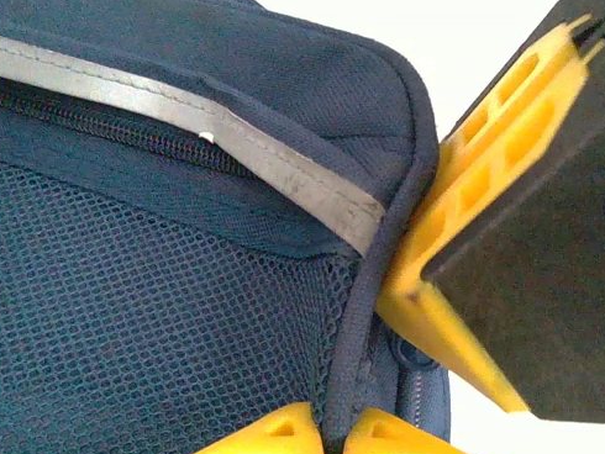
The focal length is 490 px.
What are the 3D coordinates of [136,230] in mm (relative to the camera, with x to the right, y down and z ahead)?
(-47, 1, 142)

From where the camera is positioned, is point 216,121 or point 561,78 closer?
point 561,78

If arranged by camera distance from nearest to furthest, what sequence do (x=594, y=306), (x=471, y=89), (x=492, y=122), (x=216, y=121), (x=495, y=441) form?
(x=594, y=306)
(x=492, y=122)
(x=216, y=121)
(x=495, y=441)
(x=471, y=89)

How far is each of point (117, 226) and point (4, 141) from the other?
0.151ft

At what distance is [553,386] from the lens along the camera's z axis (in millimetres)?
74

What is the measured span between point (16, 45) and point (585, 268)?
146 millimetres

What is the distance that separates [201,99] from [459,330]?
0.277 feet

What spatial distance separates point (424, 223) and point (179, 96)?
74mm

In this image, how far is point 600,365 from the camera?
6.9 cm

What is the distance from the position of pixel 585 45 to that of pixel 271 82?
0.072 meters

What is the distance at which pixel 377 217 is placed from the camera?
0.300 ft

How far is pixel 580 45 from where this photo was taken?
7.2 centimetres

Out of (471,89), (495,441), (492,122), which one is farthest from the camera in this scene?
(471,89)

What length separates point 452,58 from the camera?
0.360 metres

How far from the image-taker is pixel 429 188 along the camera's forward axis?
0.093 meters

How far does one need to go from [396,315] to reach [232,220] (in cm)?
6.3

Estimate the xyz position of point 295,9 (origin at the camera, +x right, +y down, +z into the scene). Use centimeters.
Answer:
(-0.4, -14.6, 33.5)

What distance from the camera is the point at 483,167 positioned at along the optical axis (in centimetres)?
7.5

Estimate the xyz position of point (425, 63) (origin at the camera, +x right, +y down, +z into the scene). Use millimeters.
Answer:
(87, -116, 347)

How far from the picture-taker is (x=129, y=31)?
13.4 centimetres

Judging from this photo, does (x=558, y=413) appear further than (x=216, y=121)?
No

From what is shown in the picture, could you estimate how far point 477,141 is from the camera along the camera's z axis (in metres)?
0.088

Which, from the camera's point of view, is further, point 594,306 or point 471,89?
point 471,89
